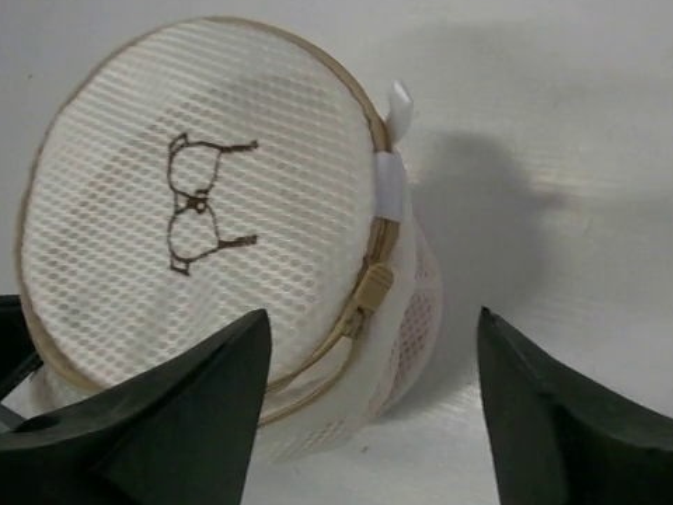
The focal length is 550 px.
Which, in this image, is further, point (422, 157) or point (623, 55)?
point (422, 157)

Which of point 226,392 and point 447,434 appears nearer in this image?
point 226,392

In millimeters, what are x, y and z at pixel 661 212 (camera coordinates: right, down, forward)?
(156, -19, 250)

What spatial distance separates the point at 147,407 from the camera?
8.6 centimetres

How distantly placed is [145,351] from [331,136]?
0.344 ft

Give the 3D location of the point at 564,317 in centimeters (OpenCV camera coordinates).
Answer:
(11.8, 3.4, 27.5)

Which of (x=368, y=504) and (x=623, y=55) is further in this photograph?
(x=368, y=504)

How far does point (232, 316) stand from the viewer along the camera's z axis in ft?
0.661

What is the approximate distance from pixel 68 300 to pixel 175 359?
0.134 metres

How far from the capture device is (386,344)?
0.210m

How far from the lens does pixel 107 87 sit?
0.769 feet

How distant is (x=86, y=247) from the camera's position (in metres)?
0.227

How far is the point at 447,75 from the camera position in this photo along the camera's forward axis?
1.048 feet

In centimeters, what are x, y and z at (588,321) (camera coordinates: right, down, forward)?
(12.8, 3.5, 26.8)

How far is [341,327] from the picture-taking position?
18.7 cm

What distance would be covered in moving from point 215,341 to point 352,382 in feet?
0.315

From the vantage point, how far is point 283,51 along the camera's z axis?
19.9 cm

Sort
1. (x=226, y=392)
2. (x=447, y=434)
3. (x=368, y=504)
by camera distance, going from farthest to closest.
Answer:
1. (x=368, y=504)
2. (x=447, y=434)
3. (x=226, y=392)

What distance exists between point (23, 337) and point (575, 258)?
0.259 meters

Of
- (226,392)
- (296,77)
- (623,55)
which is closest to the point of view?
(226,392)

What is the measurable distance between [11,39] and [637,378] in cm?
68.1

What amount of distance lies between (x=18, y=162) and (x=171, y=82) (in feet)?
1.532

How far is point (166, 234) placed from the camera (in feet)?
0.712
